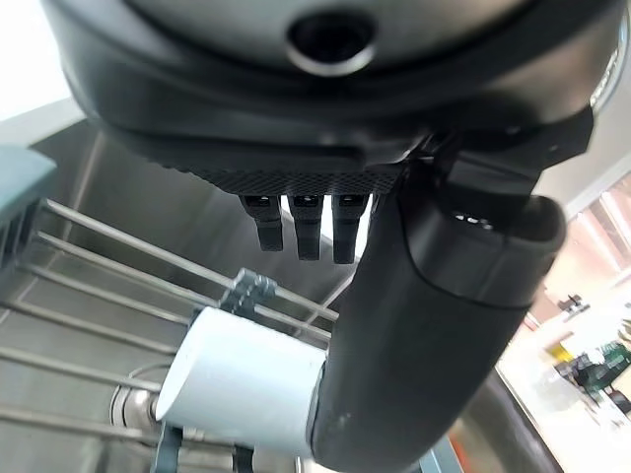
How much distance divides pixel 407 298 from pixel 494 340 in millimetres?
20

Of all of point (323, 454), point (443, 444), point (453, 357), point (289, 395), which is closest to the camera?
point (453, 357)

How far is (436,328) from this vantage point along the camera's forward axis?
63 mm

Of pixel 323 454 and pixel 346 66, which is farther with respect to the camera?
pixel 323 454

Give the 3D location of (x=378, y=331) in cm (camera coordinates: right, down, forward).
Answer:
(1.1, 1.9, 6.8)

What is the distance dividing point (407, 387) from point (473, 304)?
0.028 metres

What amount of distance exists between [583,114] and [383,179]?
0.125 feet

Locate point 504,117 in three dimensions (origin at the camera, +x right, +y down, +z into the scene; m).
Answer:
(0.029, -0.022, 0.049)

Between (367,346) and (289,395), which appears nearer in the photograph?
(367,346)

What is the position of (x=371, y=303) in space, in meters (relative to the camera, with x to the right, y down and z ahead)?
(0.010, 0.012, 0.069)

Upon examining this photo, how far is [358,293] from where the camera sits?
0.245 ft

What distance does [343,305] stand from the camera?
0.084 meters

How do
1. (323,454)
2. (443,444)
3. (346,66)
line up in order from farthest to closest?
1. (443,444)
2. (323,454)
3. (346,66)

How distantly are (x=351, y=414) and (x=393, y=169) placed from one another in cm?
6.6

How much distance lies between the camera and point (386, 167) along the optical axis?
0.220 feet

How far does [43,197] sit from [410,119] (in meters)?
0.276

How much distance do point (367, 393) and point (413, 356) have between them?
0.73 inches

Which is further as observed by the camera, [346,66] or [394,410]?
[394,410]

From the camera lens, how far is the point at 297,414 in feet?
0.562

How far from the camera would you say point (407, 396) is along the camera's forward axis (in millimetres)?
73

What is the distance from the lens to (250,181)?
0.080 meters

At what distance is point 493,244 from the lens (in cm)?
5.3

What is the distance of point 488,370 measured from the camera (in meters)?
0.067
